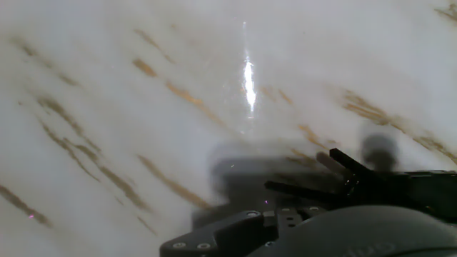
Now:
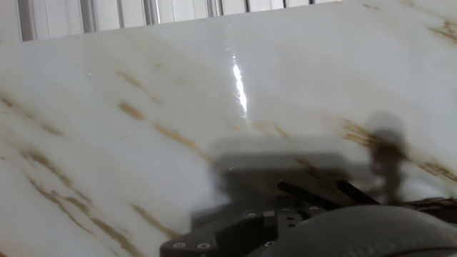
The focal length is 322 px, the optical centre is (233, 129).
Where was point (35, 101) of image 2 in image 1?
[54, 51]
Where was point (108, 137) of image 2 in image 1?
[121, 91]
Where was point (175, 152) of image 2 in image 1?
[183, 110]
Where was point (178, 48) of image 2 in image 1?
[194, 11]
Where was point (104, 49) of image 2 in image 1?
[123, 7]
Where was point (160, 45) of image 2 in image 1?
[176, 7]
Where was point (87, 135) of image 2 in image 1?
[101, 88]
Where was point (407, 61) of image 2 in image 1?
[410, 39]
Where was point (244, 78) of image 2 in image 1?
[253, 47]
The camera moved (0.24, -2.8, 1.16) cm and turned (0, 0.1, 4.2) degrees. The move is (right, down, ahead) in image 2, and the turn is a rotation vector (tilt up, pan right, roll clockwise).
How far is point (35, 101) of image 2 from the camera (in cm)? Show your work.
In image 1: (54, 51)
Lens distortion: small
With the camera's turn undone = (54, 51) rotated by (0, -0.1, -4.2) degrees = (48, 64)
Disparity in y = 64 - 101 = -37 px
Pixels from centre = 64 - 129 = -65 px
Depth = (focal length · move down - pixels from centre · move ahead) / disparity = (322 · (-2.8) - (-65) · 1.16) / (-37) = (-901.6 - (-75.4)) / (-37) = -826.2 / (-37) = 22.3 cm
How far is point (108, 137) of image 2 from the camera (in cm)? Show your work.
In image 1: (121, 91)
Lens distortion: small
With the camera's turn undone = (121, 91) rotated by (0, -0.1, -4.2) degrees = (118, 99)
Disparity in y = 99 - 137 = -38 px
Pixels from centre = 99 - 129 = -30 px
Depth = (focal length · move down - pixels from centre · move ahead) / disparity = (322 · (-2.8) - (-30) · 1.16) / (-38) = (-901.6 - (-34.8)) / (-38) = -866.8 / (-38) = 22.8 cm
